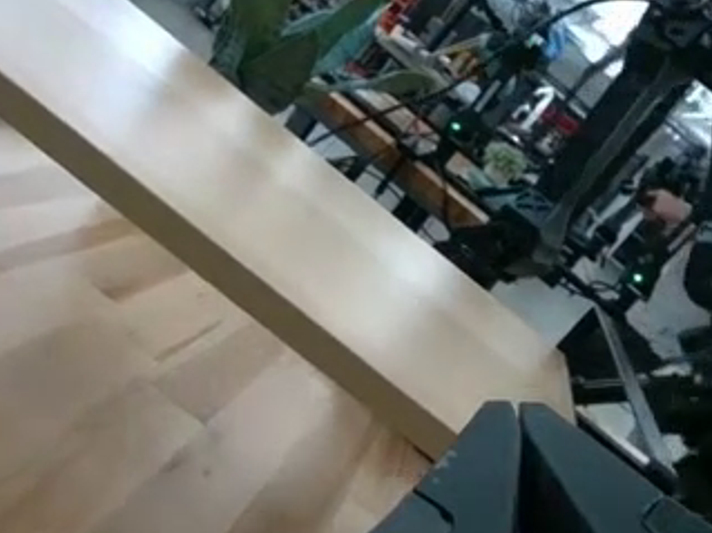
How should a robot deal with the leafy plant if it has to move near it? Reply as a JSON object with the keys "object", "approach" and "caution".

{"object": "leafy plant", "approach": "move slowly and keep clear of the leaves", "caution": "leaves can bend or tear if gripped or knocked"}

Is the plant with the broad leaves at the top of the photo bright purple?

No, its broad leaves are green.

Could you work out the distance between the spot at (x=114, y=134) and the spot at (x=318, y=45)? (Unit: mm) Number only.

347

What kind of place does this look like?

A cluttered workshop or robotics lab

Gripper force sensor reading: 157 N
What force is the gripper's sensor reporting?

The gripper's force sensor is reporting 157 N.

